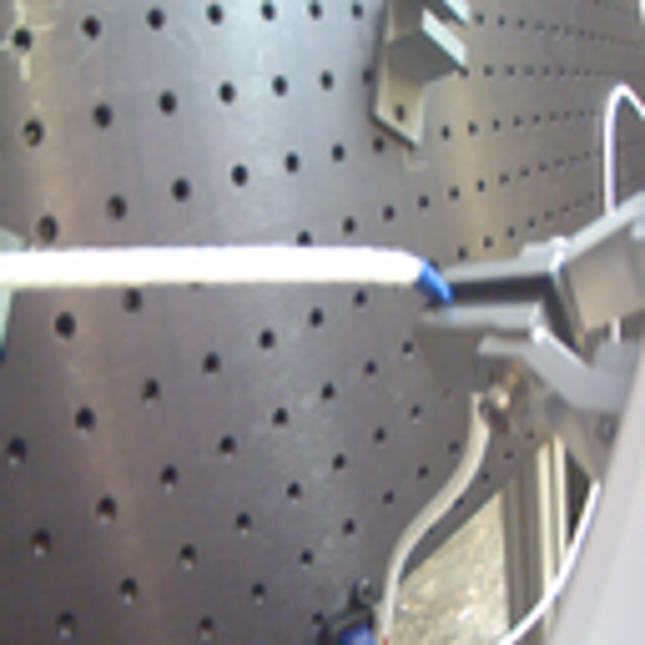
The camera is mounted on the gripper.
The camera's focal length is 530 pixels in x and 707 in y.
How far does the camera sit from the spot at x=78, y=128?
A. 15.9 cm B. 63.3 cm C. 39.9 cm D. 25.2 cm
A
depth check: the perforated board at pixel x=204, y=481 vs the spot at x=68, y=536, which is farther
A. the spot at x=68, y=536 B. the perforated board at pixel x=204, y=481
B
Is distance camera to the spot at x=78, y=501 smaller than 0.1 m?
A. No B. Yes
A
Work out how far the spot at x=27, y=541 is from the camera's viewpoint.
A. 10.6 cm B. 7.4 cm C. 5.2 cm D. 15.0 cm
D
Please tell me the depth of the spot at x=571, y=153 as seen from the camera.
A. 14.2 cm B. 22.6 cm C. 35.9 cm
C
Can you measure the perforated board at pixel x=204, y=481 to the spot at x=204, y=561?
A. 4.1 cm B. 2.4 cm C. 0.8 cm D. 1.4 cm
B
